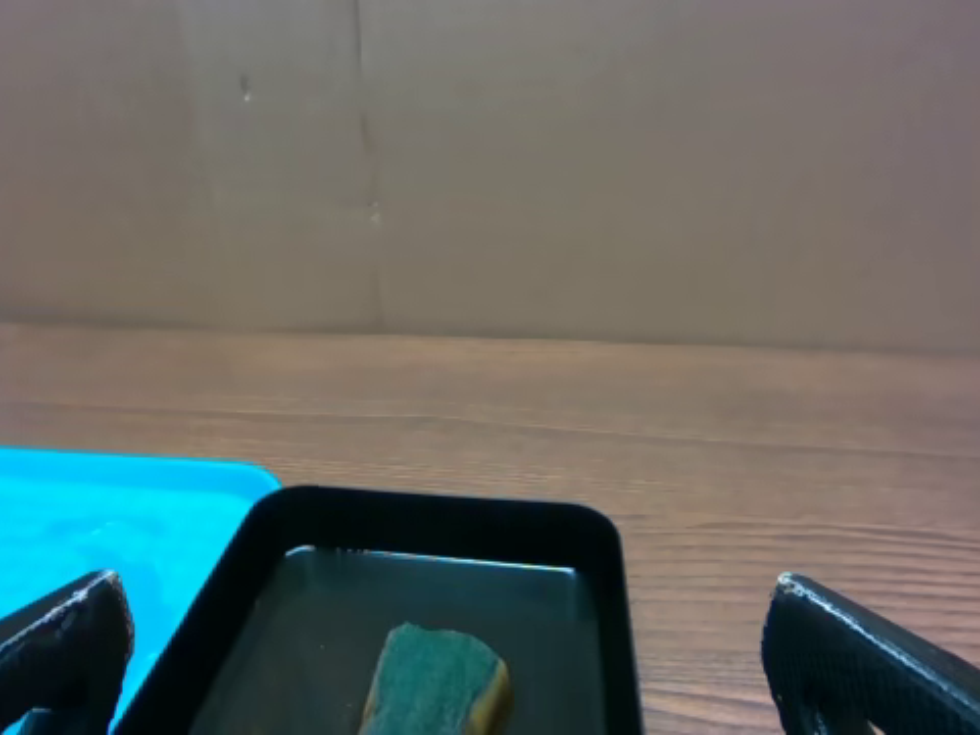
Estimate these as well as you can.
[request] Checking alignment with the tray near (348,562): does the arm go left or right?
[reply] Left, no doubt.
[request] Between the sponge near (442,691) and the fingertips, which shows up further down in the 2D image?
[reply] The sponge near (442,691) is further down in the 2D image.
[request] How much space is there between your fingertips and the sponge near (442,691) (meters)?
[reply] I estimate 0.189 meters.
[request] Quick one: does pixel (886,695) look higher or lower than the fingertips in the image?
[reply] Pixel (886,695) is lower in the image.
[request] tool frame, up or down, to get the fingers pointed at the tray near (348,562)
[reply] Shift down.
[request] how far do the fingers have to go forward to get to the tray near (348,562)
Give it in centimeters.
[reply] About 21.4 centimeters, forward only.
